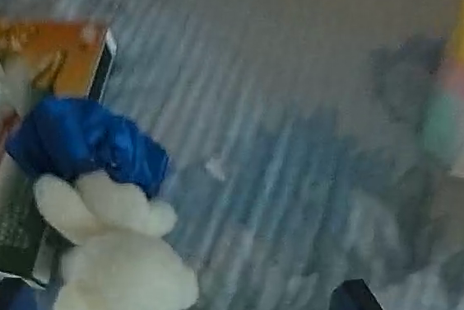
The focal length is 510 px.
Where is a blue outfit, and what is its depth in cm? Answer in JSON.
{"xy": [67, 136], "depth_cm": 20.2}
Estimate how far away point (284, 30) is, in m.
0.277
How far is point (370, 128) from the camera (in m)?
0.241
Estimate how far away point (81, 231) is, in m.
0.191
